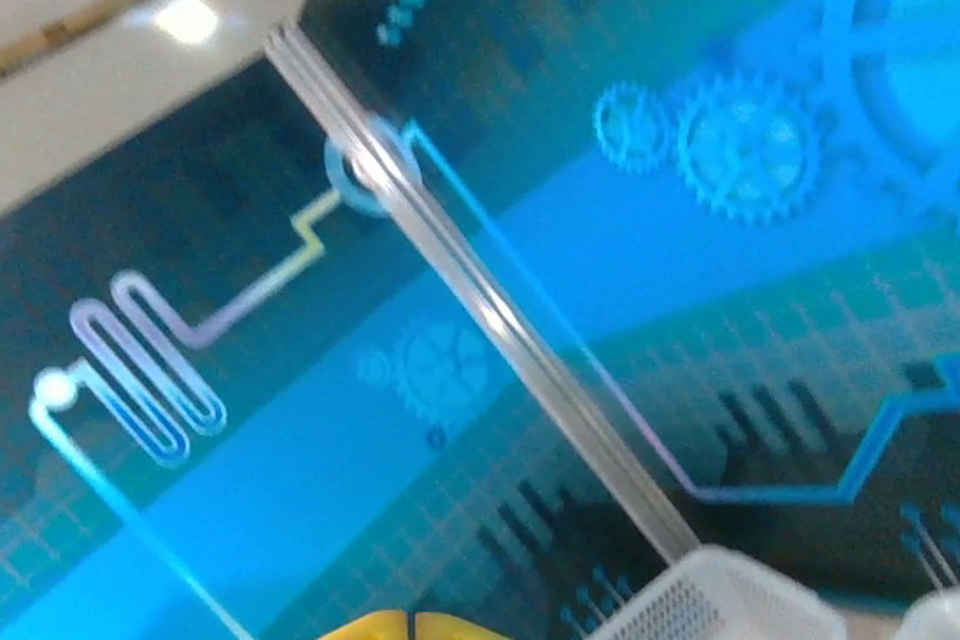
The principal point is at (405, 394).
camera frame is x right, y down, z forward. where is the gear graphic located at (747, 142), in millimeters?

[272, -200, 541]

